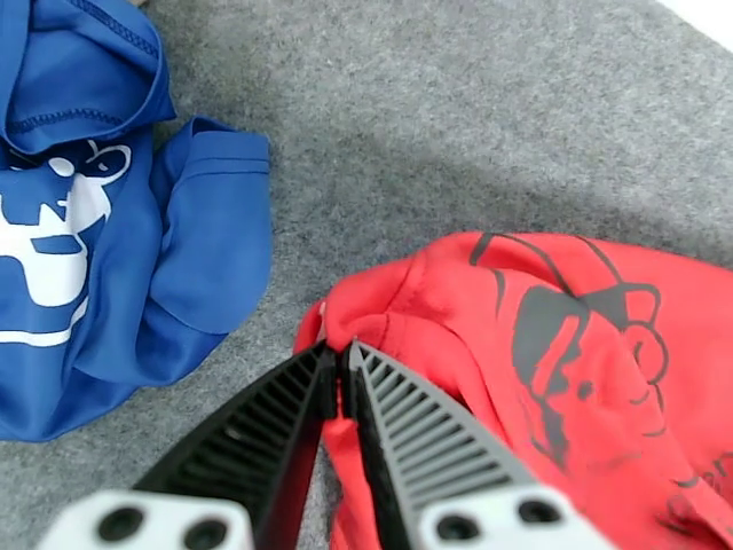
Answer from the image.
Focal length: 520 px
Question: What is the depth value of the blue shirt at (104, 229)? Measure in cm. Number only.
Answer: 22.5

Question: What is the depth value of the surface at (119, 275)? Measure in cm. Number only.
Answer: 22.3

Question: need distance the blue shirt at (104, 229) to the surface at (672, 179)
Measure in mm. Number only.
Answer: 281

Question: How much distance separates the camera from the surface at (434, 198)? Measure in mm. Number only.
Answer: 268

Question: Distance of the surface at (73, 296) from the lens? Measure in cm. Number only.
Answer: 22.0

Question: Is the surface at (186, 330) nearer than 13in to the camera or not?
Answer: yes

